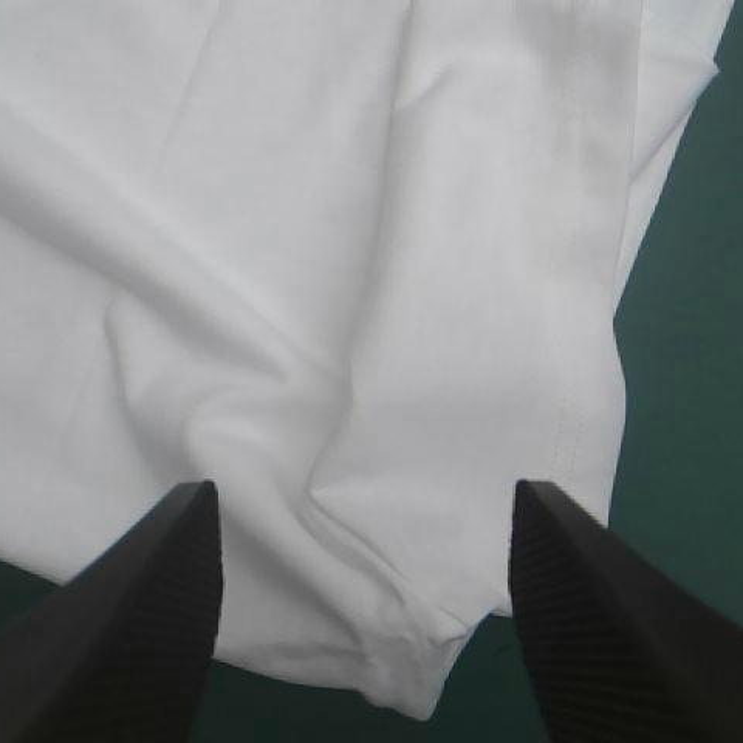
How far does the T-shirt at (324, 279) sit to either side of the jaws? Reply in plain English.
Roughly 1.1 cm left.

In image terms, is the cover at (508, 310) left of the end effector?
No

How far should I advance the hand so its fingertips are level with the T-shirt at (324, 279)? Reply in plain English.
14.7 cm.

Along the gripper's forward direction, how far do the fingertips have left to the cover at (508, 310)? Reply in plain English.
13.5 cm ahead.

